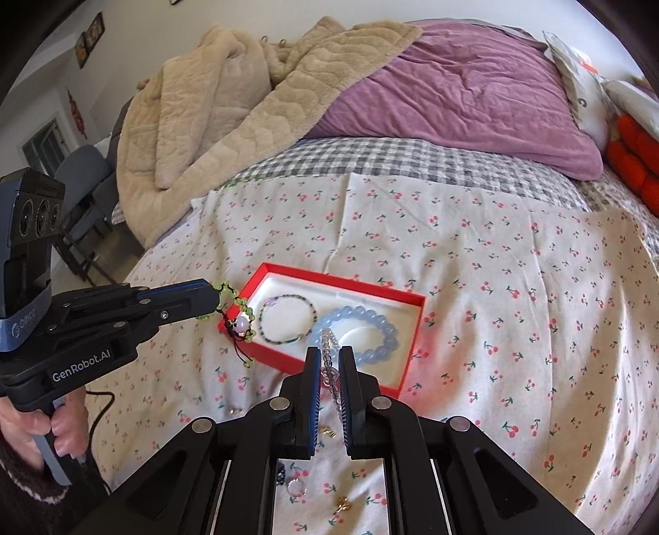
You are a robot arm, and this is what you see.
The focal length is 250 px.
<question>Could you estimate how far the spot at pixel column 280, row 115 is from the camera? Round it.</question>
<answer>52 cm</answer>
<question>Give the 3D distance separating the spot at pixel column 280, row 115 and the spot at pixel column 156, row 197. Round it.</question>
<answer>42 cm</answer>
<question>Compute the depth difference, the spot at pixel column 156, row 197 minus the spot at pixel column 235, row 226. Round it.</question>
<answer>18 cm</answer>
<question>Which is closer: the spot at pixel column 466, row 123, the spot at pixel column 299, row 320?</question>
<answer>the spot at pixel column 299, row 320</answer>
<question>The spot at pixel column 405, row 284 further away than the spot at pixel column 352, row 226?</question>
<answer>no</answer>
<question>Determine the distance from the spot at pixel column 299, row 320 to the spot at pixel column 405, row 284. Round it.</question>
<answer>13 cm</answer>
